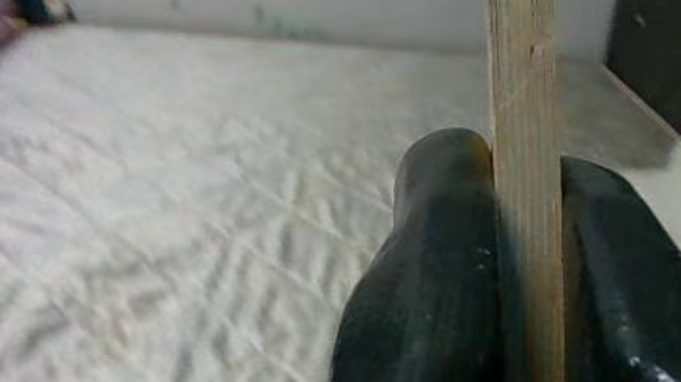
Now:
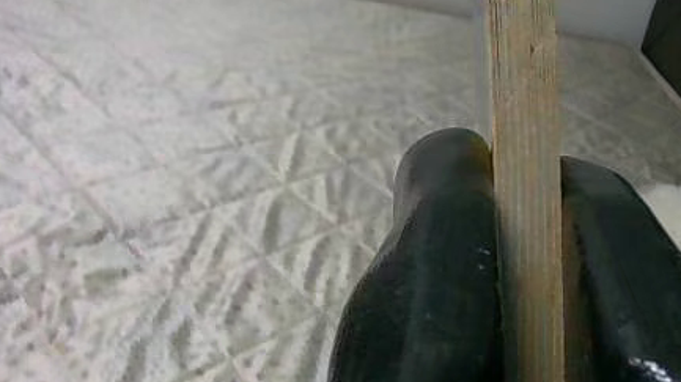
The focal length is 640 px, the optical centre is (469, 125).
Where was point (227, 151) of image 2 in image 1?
[236, 187]
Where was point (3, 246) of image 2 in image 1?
[52, 283]
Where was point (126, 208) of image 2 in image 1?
[154, 242]
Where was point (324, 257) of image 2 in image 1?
[335, 265]
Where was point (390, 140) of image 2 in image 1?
[382, 164]
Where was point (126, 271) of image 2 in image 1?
[163, 292]
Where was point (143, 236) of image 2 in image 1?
[173, 263]
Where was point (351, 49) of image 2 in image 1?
[336, 90]
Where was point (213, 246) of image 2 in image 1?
[235, 265]
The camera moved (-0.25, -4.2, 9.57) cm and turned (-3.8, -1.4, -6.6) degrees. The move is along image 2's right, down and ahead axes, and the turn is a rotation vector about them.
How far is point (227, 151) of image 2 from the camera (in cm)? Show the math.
Same point in image 1: (236, 187)
Lens distortion: small
Corrected for the turn = (236, 187) rotated by (3.8, 1.4, 6.6) degrees = (251, 118)
Disparity in y = 118 - 151 = -33 px
Pixels from centre = 118 - 125 = -7 px
Depth = (focal length · move down - pixels from centre · move ahead) / disparity = (640 · (-4.2) - (-7) · 9.57) / (-33) = (-2688 - (-66.99)) / (-33) = -2621.01 / (-33) = 79.4 cm
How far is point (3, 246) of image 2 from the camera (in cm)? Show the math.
Same point in image 1: (52, 283)
Lens distortion: small
Corrected for the turn = (52, 283) rotated by (3.8, 1.4, 6.6) degrees = (66, 190)
Disparity in x = 66 - 3 = 63 px
Pixels from centre = 66 - 469 = -403 px
Depth = (focal length · move right - pixels from centre · move ahead) / disparity = (640 · (-0.25) - (-403) · 9.57) / 63 = (-160 - (-3856.71)) / 63 = 3696.71 / 63 = 58.7 cm
